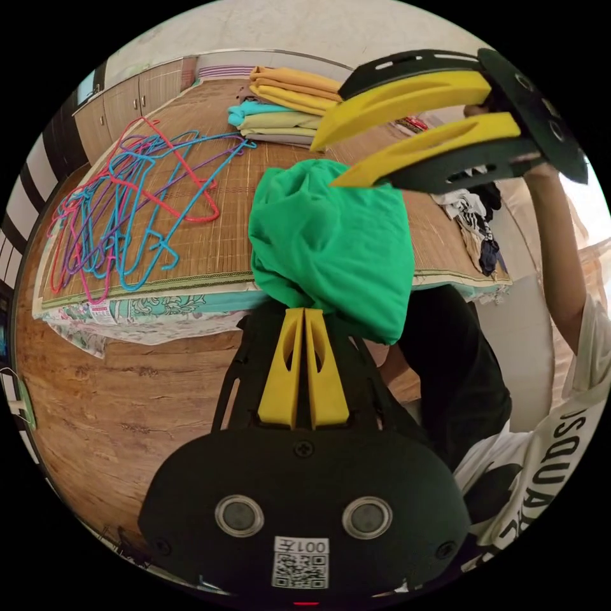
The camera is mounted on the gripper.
Out of the spot at pixel (457,226) and the mat-covered bed seen at (223,235), the one further from the camera is the spot at pixel (457,226).
Between the spot at pixel (193,429) and the spot at pixel (443,265), the lens is nearest to the spot at pixel (443,265).
The estimated distance from the spot at pixel (452,391) to the mat-covered bed seen at (223,235) is 50 centimetres.
Out of the spot at pixel (255,373) and the spot at pixel (212,248), closest to the camera is the spot at pixel (255,373).
